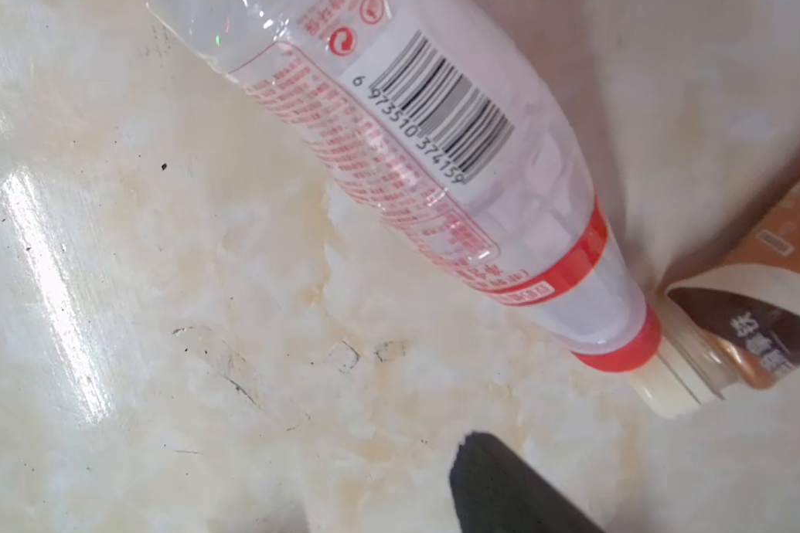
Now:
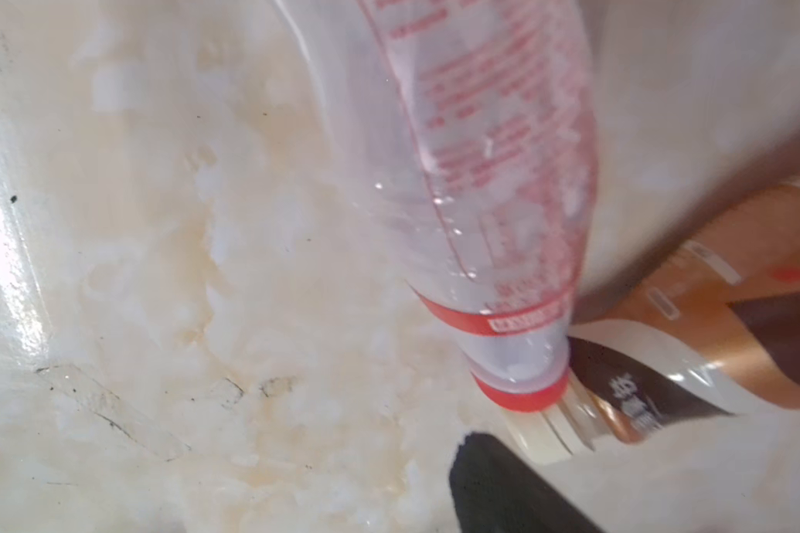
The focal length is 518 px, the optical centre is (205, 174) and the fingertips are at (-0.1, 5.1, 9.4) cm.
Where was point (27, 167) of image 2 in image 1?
[176, 137]
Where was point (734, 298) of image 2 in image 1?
out of view
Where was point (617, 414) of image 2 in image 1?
[744, 355]
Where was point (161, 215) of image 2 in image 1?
[285, 178]
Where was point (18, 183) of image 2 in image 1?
[168, 152]
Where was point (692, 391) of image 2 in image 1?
out of view
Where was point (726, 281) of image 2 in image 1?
out of view
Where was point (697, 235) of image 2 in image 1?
out of view
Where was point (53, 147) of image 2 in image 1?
[198, 120]
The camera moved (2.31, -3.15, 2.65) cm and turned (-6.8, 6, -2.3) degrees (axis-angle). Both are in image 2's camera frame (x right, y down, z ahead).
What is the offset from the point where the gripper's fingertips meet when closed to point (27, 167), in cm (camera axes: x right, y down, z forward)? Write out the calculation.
In image 1: (176, 137)
Lens distortion: small
With the camera's turn undone = (176, 137) rotated by (6.8, -6, 2.3) degrees = (123, 71)
Shift in x = 123 - 27 = 96 px
Pixels from centre = 123 - 205 = -82 px
Depth = (focal length × move right - pixels from centre × move ahead) / shift = (518 × 2.31 - (-82) × 2.65) / 96 = (1196.58 - (-217.3)) / 96 = 1413.88 / 96 = 14.7 cm
Right of the camera = (x - centre x) × depth / focal length = (27 - 205) × 14.7 / 518 = -5.1 cm
Down from the camera = (y - centre y) × depth / focal length = (167 - 174) × 14.7 / 518 = -0.2 cm
From the fingertips = (right, down, depth) - fingertips = (-5.1, -0.2, 14.7) - (-0.1, 5.1, 9.4) = (-5.0, -5.3, 5.3) cm
Would the fingertips close on that exact spot? no
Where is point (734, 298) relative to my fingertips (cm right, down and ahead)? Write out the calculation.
In image 1: out of view, so can't triangulate
Depth by eye ≈ 15.0 cm
Right of the camera ≈ 15.4 cm
Down from the camera ≈ 3.4 cm
From the fingertips = (right, down, depth) - fingertips = (15.4, 3.4, 15.0) - (-0.1, 5.1, 9.4) = (15.5, -1.7, 5.6) cm
Would the fingertips close on that exact spot? no
